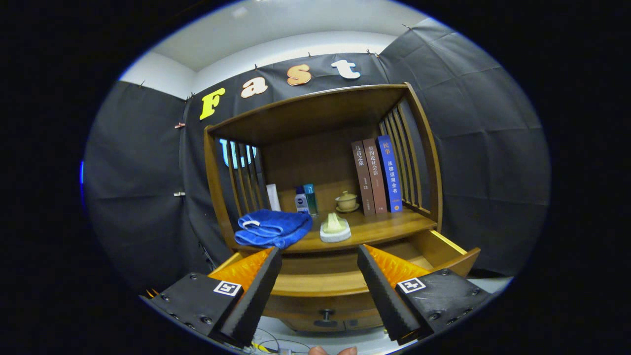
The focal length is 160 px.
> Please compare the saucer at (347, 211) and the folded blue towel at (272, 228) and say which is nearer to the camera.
folded blue towel
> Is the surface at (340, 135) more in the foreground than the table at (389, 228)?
No.
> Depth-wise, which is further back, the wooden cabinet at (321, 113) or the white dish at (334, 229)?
wooden cabinet
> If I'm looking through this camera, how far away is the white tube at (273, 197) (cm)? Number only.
61.4
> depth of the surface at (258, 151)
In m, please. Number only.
0.664
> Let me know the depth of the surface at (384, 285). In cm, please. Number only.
7.1
